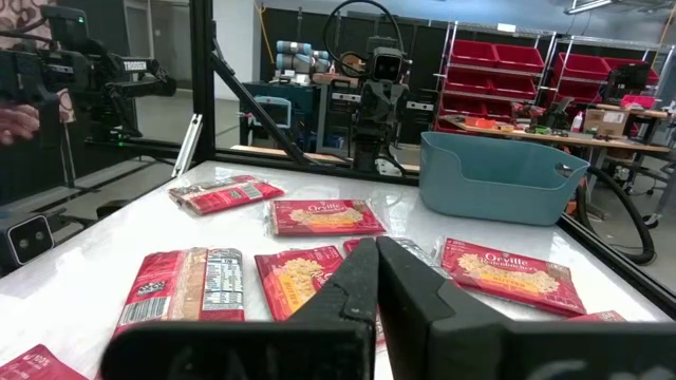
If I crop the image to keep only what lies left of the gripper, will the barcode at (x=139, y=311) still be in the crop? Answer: Yes
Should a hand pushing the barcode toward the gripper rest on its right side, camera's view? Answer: No
